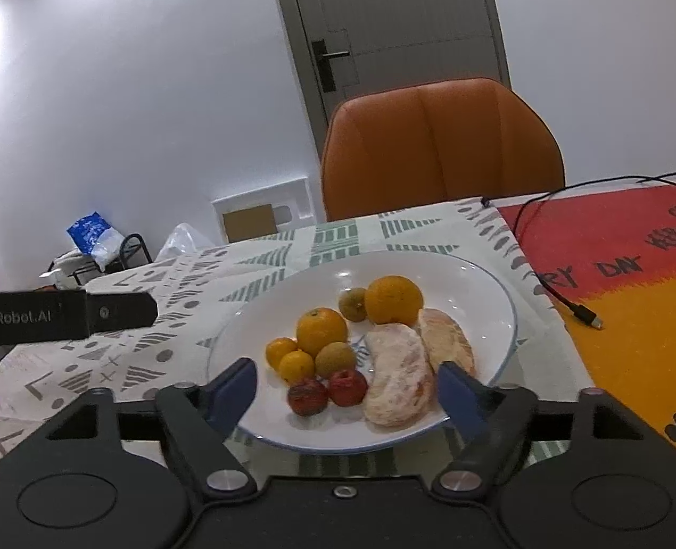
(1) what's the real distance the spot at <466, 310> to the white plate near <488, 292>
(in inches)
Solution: About 0.8in.
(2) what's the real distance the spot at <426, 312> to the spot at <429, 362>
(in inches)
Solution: About 1.6in.
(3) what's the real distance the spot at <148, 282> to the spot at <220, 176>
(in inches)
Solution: About 52.9in.
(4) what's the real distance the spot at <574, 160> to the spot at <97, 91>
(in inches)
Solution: About 83.5in.
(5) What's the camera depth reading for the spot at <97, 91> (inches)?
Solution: About 62.1in.
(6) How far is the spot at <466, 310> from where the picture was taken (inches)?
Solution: About 10.6in.
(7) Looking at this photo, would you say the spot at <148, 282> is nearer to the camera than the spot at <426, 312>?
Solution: No.
